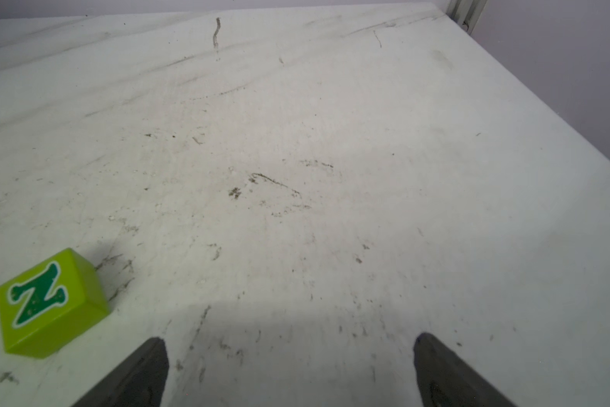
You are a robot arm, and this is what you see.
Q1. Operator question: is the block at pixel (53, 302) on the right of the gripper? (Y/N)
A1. N

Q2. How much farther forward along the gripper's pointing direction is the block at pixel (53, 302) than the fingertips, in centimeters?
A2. 1.2cm forward.

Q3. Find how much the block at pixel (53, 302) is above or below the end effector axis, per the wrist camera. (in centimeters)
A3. Moving 0.9cm up aligns it.

